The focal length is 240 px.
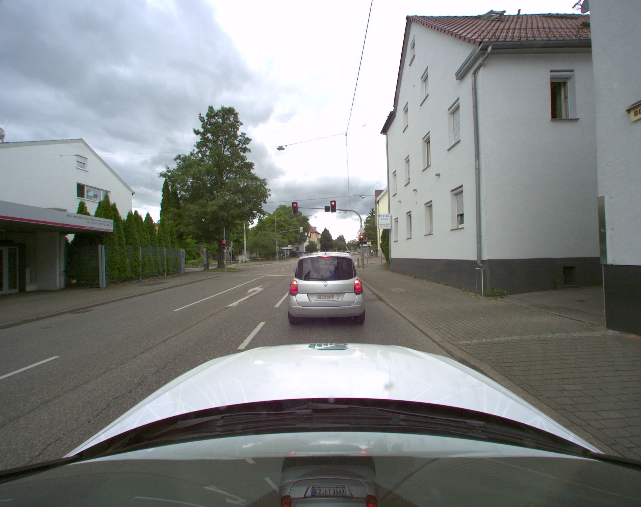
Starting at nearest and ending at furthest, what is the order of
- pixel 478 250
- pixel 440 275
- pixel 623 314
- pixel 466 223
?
1. pixel 623 314
2. pixel 478 250
3. pixel 466 223
4. pixel 440 275

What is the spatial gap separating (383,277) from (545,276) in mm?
7021

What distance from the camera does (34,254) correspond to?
39.2 feet

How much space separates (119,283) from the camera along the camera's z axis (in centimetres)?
1309

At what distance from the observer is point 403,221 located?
1386 centimetres

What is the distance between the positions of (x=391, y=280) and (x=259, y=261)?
39857mm

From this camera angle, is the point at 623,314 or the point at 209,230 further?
the point at 209,230

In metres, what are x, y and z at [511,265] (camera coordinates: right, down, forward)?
(5.40, 0.38, 6.96)

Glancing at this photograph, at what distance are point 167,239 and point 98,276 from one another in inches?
216

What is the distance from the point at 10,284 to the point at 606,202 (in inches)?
797

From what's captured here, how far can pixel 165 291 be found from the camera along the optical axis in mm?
11675

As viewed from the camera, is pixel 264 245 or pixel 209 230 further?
pixel 264 245

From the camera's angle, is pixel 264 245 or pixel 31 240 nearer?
pixel 31 240

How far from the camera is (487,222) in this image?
6981mm

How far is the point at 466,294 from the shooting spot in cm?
736

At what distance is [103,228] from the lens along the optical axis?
1164 centimetres

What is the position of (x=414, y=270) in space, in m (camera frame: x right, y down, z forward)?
(4.62, 0.96, 12.36)

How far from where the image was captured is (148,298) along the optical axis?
9794mm

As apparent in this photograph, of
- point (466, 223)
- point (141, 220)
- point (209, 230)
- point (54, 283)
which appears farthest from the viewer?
point (209, 230)

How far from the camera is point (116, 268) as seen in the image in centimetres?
1291

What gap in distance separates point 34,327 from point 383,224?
50.8 ft

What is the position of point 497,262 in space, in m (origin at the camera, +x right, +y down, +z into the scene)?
(4.99, 0.29, 6.95)

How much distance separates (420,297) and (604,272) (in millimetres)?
3949
